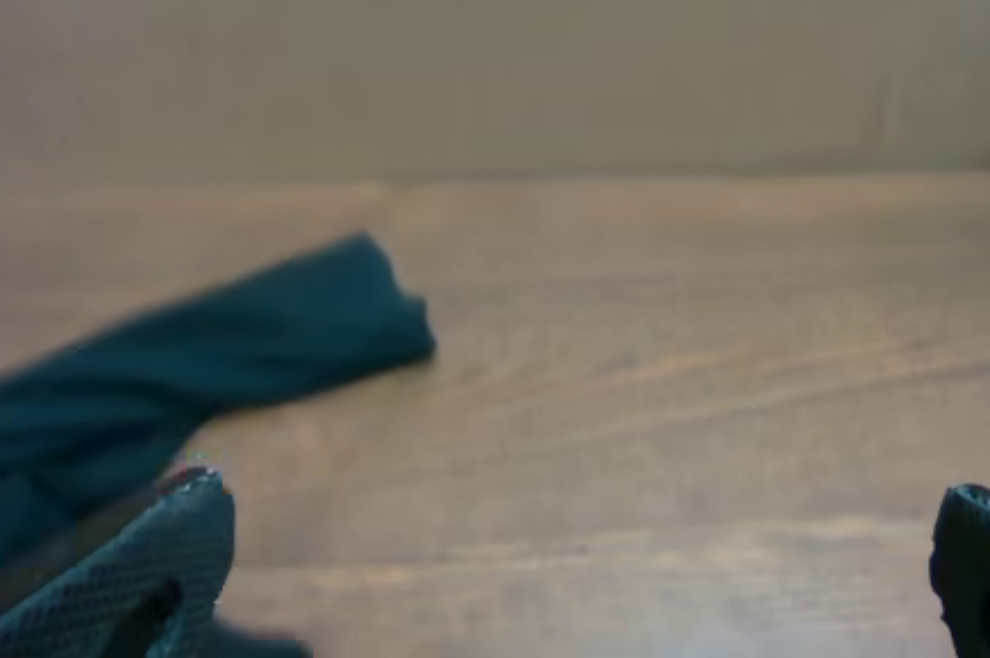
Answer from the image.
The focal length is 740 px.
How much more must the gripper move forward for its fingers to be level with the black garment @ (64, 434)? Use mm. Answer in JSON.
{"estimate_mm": 170}
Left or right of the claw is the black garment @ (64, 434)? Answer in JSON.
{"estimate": "left"}
